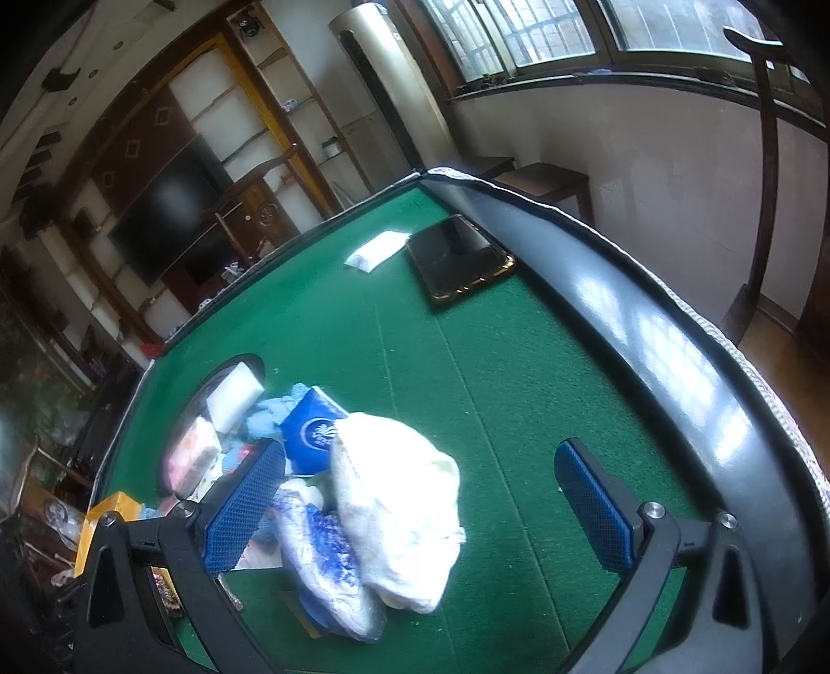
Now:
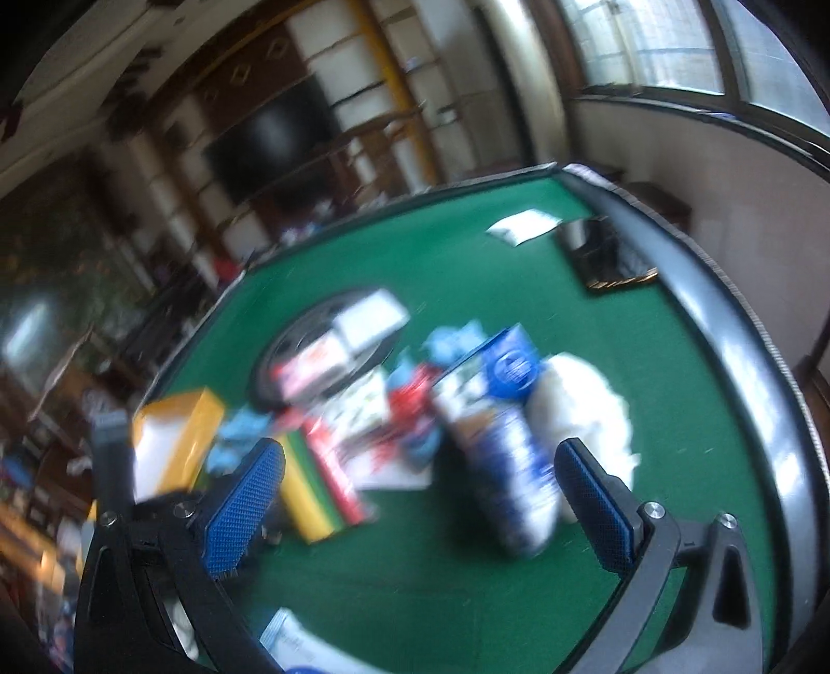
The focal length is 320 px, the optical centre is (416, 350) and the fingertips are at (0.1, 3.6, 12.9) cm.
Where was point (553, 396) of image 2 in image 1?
[340, 467]
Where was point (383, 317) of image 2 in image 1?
[241, 389]
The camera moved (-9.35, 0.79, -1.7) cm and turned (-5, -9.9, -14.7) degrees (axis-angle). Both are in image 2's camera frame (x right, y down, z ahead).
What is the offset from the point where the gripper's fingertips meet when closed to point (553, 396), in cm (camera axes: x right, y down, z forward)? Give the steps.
Match in image 1: (340, 467)
Lens distortion: too large to triangulate
Depth by eye ≈ 15.7 cm
Right of the camera ≈ 7.2 cm
Down from the camera ≈ 2.4 cm
Offset = (right, down, depth) − fingertips = (7.2, 2.4, 15.7) − (0.1, 3.6, 12.9) = (7.1, -1.2, 2.8) cm
Between the fingers? no
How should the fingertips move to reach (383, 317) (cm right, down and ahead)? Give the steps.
Match in image 1: (241, 389)
Lens distortion: too large to triangulate
Depth by eye ≈ 33.9 cm
Right of the camera = (x − centre x) × depth / focal length = (383 − 416) × 33.9 / 320 = -3.5 cm
Down from the camera = (y − centre y) × depth / focal length = (317 − 350) × 33.9 / 320 = -3.5 cm
Offset = (right, down, depth) − fingertips = (-3.5, -3.5, 33.9) − (0.1, 3.6, 12.9) = (-3.6, -7.1, 21.0) cm
Between the fingers? no
